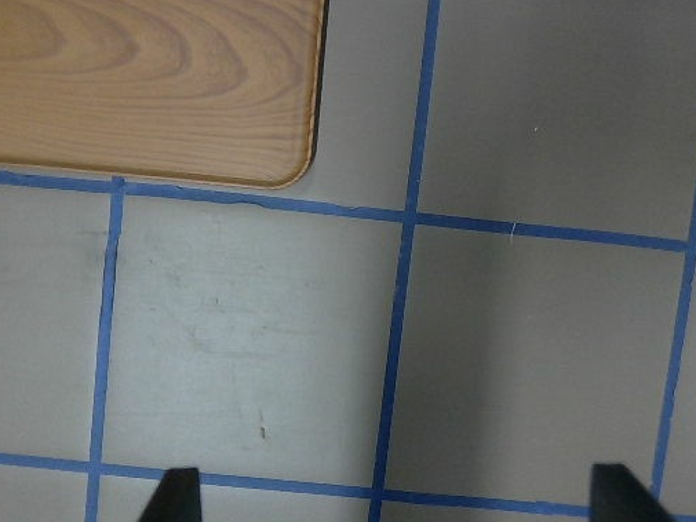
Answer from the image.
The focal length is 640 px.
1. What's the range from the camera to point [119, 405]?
approx. 53.6 cm
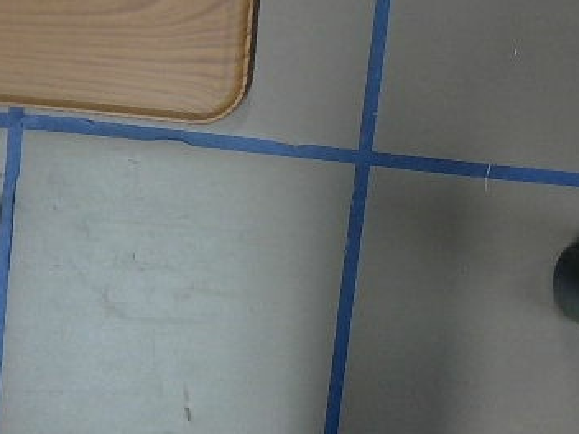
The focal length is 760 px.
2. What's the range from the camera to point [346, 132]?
approx. 52.5 cm
